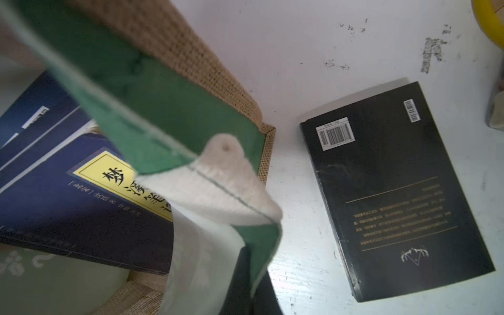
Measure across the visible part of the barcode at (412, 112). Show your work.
Actual span ≈ 2.5 cm
Endpoints: (407, 100), (416, 121)
Apparent span = √((416 - 407)² + (121 - 100)²) = 23 px
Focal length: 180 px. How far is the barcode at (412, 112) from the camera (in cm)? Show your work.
Distance from the camera = focal length × actual span / apparent span = 180 × 2.5 / 23 = 19.6 cm
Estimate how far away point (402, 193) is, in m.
0.203
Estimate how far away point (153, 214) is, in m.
0.173
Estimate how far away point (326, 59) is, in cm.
24.5
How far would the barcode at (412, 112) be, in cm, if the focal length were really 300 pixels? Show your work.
Distance from the camera = focal length × actual span / apparent span = 300 × 2.5 / 23 = 32.6 cm
